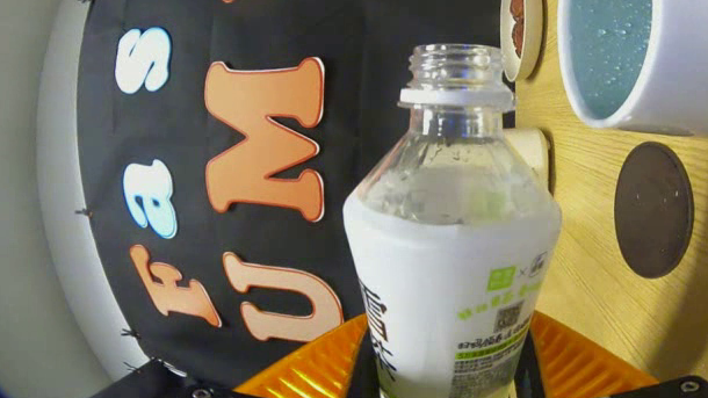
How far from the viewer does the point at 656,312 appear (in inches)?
6.74

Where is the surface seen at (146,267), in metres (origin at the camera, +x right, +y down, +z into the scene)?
(-0.650, 0.256, 1.033)

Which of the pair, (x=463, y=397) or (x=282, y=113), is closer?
(x=463, y=397)

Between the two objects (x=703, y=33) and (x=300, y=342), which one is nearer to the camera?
(x=703, y=33)

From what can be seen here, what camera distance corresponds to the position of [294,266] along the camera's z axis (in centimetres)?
84.6

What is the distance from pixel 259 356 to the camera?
98.4cm

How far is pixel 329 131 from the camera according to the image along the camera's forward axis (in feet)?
2.410

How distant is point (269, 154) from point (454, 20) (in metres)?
0.476

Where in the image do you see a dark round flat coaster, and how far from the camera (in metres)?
(654,209), 0.178 metres

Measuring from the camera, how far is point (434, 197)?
0.086 metres

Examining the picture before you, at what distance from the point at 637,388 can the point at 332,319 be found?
2.778ft

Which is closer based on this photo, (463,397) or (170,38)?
(463,397)

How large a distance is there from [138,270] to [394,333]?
47.84 inches

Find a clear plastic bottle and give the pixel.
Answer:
[448,265]

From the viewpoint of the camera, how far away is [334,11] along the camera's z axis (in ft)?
2.199

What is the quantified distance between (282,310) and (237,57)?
26.47 inches

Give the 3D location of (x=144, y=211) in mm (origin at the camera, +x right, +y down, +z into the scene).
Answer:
(-601, 61, 964)

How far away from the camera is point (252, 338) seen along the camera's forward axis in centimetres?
96.6

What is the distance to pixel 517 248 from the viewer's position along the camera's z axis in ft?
0.264
